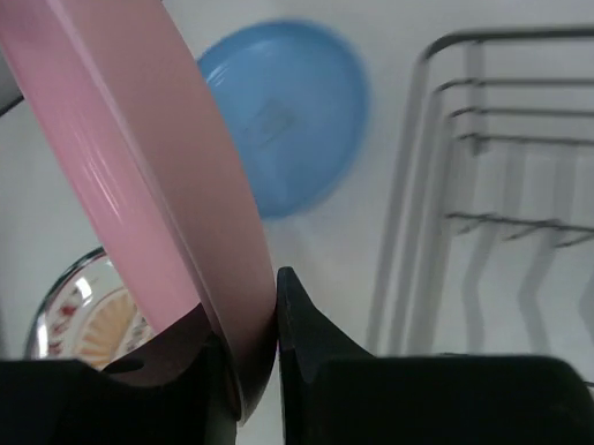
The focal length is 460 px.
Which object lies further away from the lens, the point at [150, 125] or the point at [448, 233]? the point at [448, 233]
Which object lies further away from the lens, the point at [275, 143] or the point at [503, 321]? the point at [275, 143]
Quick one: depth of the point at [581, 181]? about 32.0 cm
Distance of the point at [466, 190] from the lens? about 34.3 cm
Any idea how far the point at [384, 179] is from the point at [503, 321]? about 13.4 cm
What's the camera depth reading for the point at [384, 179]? about 36.6 cm
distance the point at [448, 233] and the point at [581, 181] about 9.5 cm
